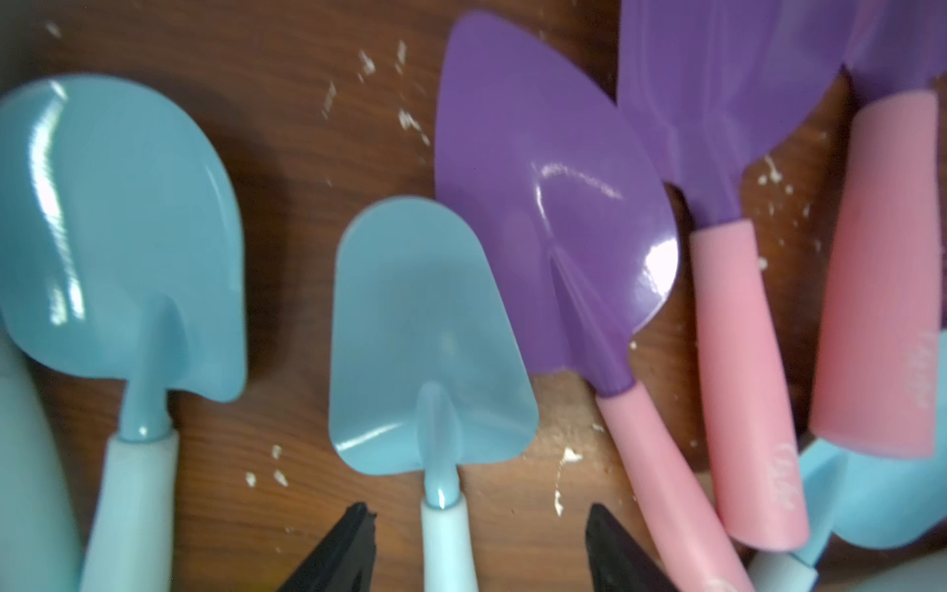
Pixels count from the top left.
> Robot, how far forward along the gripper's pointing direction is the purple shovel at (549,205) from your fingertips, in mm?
47mm.
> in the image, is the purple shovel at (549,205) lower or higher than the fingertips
Higher.
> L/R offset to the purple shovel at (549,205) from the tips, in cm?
Right: 2.4cm.
